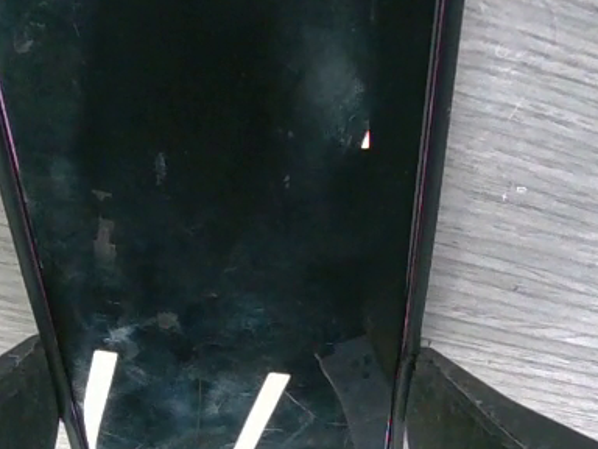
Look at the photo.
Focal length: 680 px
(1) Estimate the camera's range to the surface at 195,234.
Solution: It's about 12 cm away.
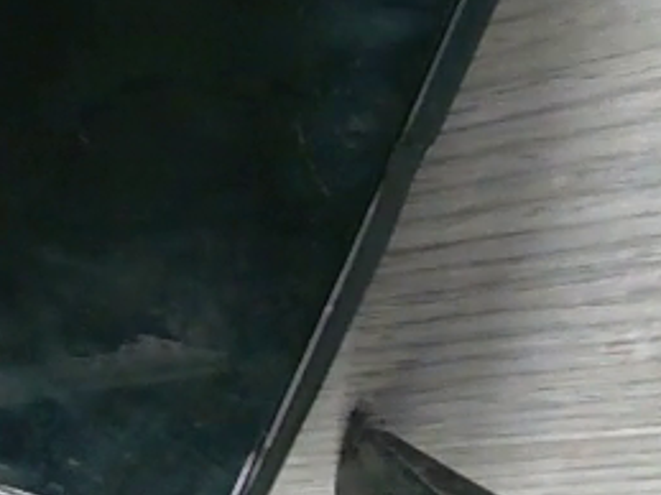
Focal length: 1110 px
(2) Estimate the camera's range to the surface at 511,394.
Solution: It's about 15 cm away.
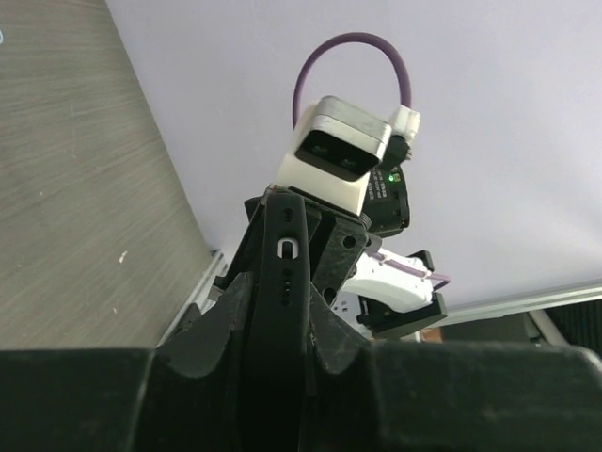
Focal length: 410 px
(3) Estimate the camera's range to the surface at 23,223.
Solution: It's about 47 cm away.
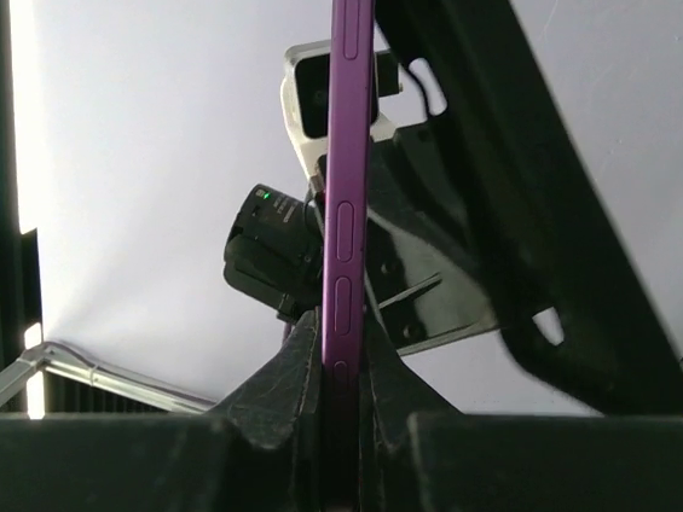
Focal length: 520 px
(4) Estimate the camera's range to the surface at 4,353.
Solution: It's about 247 cm away.
